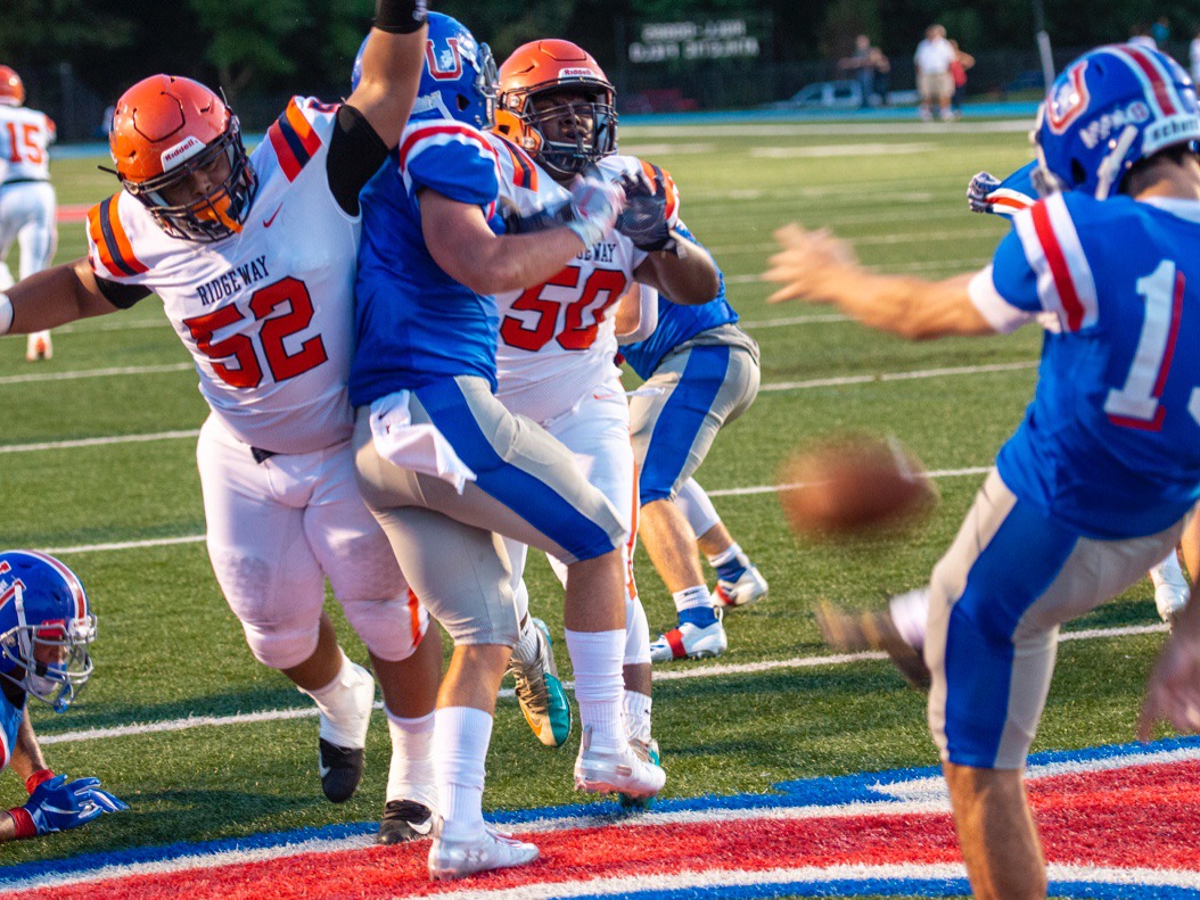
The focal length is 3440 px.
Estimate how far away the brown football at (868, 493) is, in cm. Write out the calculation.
Opposite edges: (780, 503), (935, 490)
Real size ~ 35.3 cm
Size in pixels = sqrt((935 - 780)**2 + (503 - 490)**2) = 156 px
Distance from the camera = focal length * real size / size in pixels = 3440 * 35.3 / 156 = 778.4 cm
